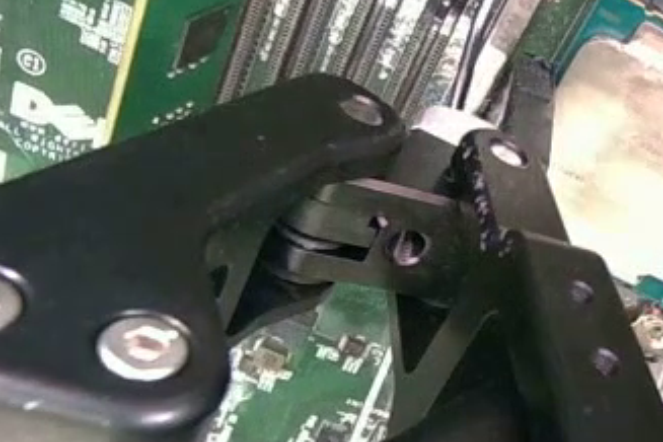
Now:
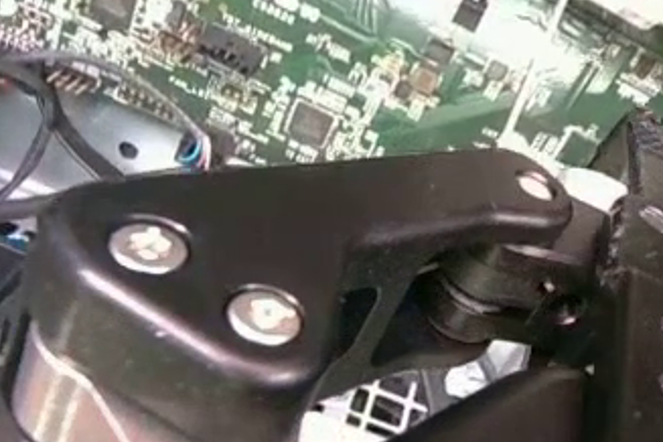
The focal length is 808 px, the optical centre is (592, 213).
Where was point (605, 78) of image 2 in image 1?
hidden
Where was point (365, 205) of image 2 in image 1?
on the gripper
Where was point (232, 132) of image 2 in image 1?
hidden
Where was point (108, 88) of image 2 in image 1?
out of view
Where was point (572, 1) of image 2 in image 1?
hidden
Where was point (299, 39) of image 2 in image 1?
hidden
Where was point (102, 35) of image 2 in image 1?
out of view
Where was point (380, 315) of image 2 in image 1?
on the gripper
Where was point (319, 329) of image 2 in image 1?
on the gripper
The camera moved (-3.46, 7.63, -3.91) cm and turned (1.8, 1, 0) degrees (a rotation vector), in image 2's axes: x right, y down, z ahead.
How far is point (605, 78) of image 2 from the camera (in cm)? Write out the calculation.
Same point in image 1: hidden, so can't triangulate
Depth by eye ≈ 22.3 cm
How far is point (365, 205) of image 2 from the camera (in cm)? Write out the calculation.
Same point in image 1: it moves with the camera, so can't triangulate
Depth by eye ≈ 9.2 cm
